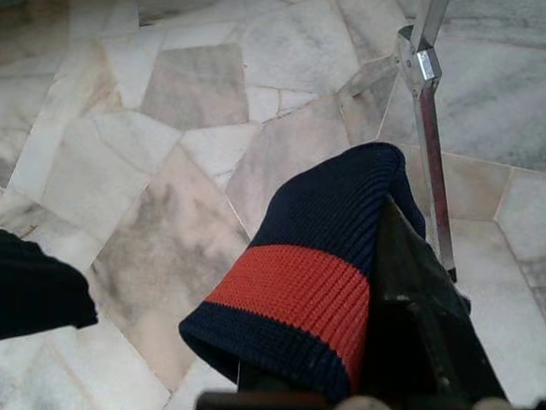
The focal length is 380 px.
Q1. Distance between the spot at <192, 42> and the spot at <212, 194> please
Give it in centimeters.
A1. 45.0 cm

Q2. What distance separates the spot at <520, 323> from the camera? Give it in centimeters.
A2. 59.9 cm

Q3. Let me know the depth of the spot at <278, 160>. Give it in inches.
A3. 32.0 in

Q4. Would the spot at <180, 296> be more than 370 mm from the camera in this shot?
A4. yes

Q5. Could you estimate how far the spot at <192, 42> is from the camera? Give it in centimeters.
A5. 100.0 cm

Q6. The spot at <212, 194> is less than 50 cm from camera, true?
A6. no

